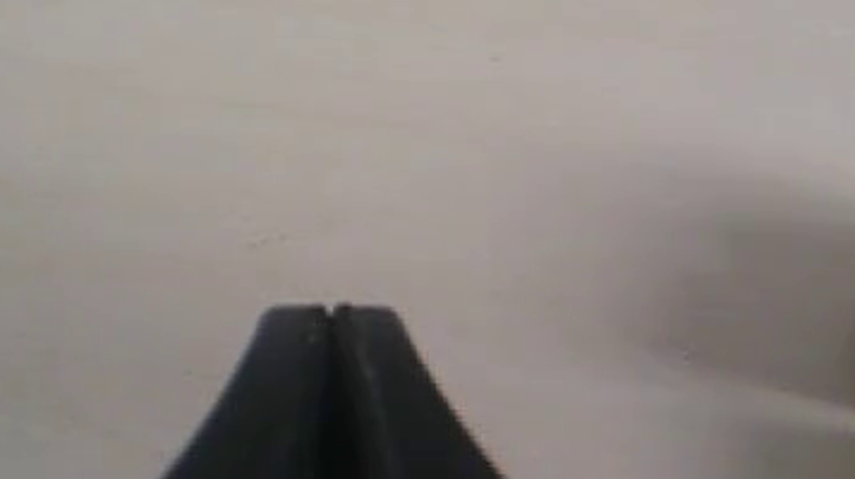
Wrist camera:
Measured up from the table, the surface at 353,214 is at zero centimetres.
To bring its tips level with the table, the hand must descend seventeen centimetres.
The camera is twenty-seven centimetres above the table.
